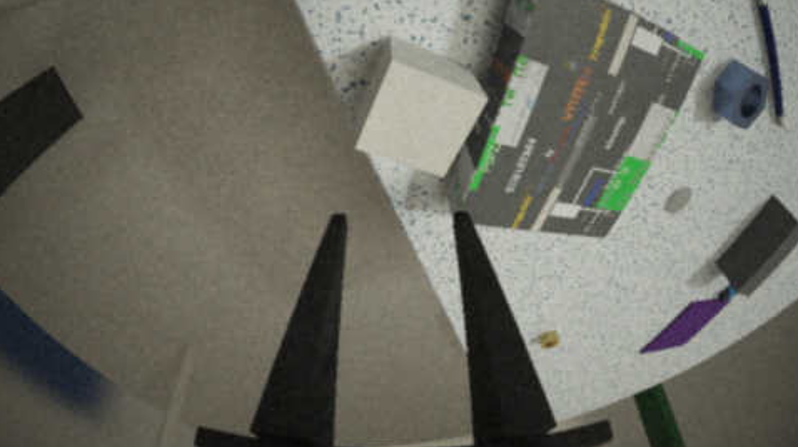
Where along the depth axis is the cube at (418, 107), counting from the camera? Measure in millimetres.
113 mm.
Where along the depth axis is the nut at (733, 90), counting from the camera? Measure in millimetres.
126 mm.
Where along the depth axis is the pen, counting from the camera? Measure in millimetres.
122 mm.
